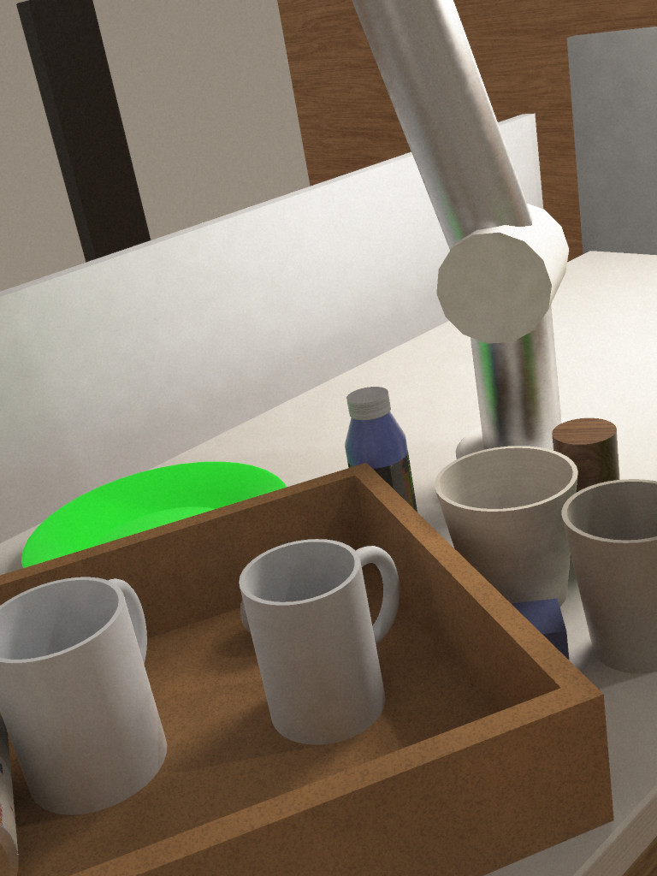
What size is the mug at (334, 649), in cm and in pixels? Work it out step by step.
Physical size ~ 11.2 cm
Endpoints: (309, 539), (355, 735)
Apparent size = sqrt((355 - 309)**2 + (735 - 539)**2) = 201 px
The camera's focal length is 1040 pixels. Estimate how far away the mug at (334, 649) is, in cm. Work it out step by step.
Depth = focal length * physical size / apparent size = 1040 * 11.2 / 201 = 58.0 cm
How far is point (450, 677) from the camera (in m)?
0.61
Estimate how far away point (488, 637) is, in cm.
55.1
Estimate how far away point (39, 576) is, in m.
0.67
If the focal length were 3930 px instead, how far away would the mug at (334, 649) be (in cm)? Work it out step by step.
Depth = focal length * physical size / apparent size = 3930 * 11.2 / 201 = 219.0 cm
